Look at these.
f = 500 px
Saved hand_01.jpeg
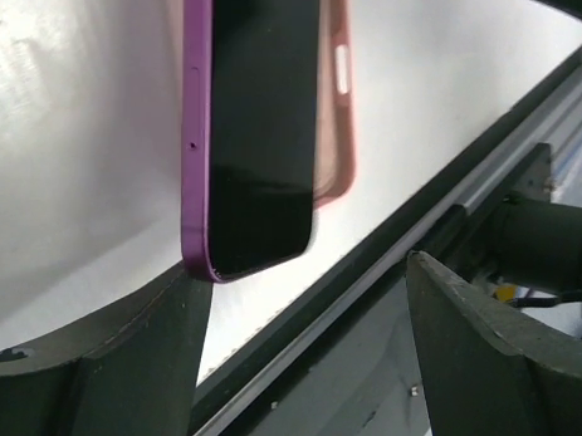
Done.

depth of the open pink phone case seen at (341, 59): 203 mm.
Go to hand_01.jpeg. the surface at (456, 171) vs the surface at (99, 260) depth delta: 155 mm.
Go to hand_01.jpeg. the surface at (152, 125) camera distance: 151 mm.
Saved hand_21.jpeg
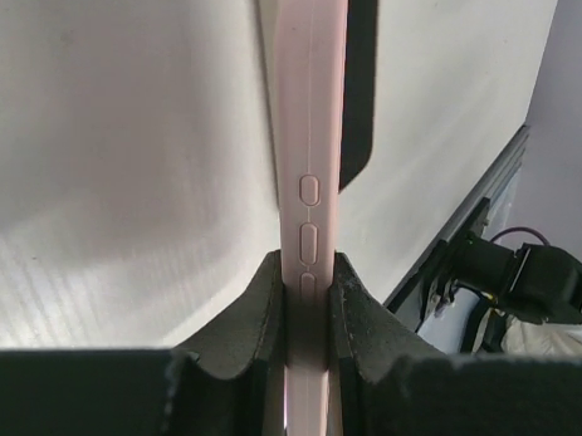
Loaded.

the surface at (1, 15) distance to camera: 117 mm.
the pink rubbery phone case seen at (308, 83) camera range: 86 mm.
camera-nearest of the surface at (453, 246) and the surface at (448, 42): The surface at (448, 42).
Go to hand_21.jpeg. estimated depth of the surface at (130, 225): 173 mm.
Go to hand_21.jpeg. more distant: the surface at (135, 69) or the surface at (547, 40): The surface at (547, 40).
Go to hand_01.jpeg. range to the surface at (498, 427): 78 mm.
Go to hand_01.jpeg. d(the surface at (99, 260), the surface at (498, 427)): 115 mm.
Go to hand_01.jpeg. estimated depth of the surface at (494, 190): 342 mm.
